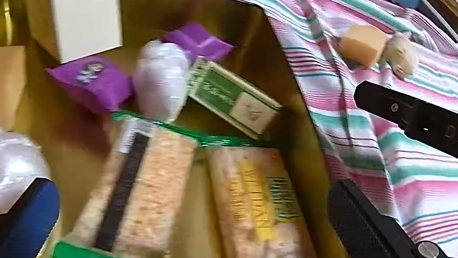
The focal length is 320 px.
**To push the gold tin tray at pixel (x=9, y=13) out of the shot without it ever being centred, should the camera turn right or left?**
Right.

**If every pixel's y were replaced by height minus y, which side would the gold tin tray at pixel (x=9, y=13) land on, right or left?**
Left.

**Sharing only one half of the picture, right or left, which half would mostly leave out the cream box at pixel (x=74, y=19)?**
Right.

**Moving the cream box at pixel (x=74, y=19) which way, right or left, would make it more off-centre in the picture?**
Left.

